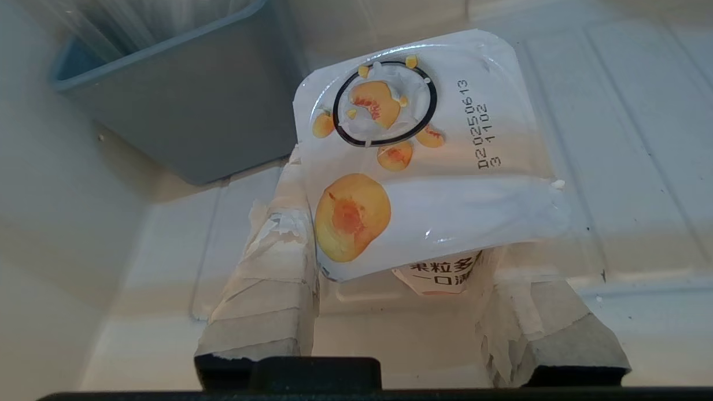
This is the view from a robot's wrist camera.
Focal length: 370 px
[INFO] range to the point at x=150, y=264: 24.0cm
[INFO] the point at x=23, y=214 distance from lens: 18.5cm
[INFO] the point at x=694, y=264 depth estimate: 16.4cm
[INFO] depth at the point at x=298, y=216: 9.9cm
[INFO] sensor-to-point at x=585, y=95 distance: 22.1cm
